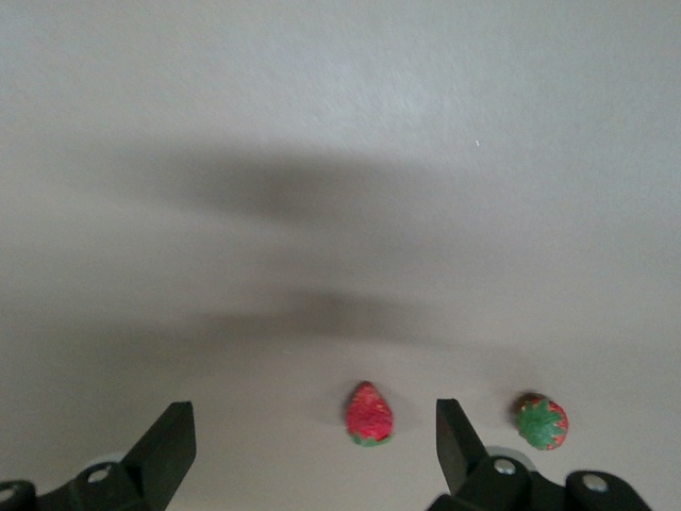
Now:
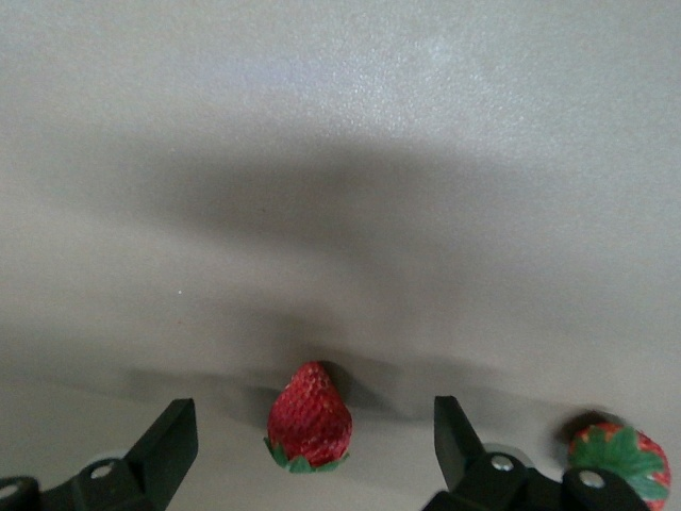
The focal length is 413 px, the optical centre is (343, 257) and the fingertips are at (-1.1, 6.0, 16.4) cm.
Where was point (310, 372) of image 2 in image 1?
[366, 389]
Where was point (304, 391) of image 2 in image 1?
[367, 402]
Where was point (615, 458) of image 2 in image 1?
[537, 417]
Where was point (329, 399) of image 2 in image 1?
[381, 405]
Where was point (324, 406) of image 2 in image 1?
[379, 409]
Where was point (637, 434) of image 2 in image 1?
[549, 403]
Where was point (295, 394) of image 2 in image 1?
[362, 404]
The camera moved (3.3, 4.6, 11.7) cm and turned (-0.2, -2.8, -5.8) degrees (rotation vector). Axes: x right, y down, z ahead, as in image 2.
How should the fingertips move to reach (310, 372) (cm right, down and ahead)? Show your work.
Same point in image 1: (366, 389)
Lens distortion: small
Without the rotation = (366, 389) rotated by (0.2, 2.8, 5.8) degrees = (373, 390)
Disparity in x = 373 - 310 = 63 px
Pixels from centre = 373 - 343 = 30 px
Depth = (focal length · move right - pixels from centre · move ahead) / disparity = (413 · 3.3 - 30 · 11.7) / 63 = (1362.9 - 351) / 63 = 1011.9 / 63 = 16.1 cm
Right of the camera = (x - centre x) · depth / focal length = (310 - 343) · 16.1 / 413 = -1.3 cm
Down from the camera = (y - centre y) · depth / focal length = (372 - 257) · 16.1 / 413 = 4.5 cm
From the fingertips = (right, down, depth) - fingertips = (-1.3, 4.5, 16.1) - (-1.1, 6.0, 16.4) = (-0.2, -1.5, -0.3) cm
Between the fingers? maybe
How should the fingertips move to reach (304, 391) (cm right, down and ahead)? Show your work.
Same point in image 1: (367, 402)
Lens distortion: small
Without the rotation = (367, 402) rotated by (0.2, 2.8, 5.8) degrees = (372, 404)
Disparity in x = 372 - 304 = 68 px
Pixels from centre = 372 - 343 = 29 px
Depth = (focal length · move right - pixels from centre · move ahead) / disparity = (413 · 3.3 - 29 · 11.7) / 68 = (1362.9 - 339.3) / 68 = 1023.6 / 68 = 15.1 cm
Right of the camera = (x - centre x) · depth / focal length = (304 - 343) · 15.1 / 413 = -1.4 cm
Down from the camera = (y - centre y) · depth / focal length = (391 - 257) · 15.1 / 413 = 4.9 cm
From the fingertips = (right, down, depth) - fingertips = (-1.4, 4.9, 15.1) - (-1.1, 6.0, 16.4) = (-0.3, -1.1, -1.3) cm
Between the fingers? maybe
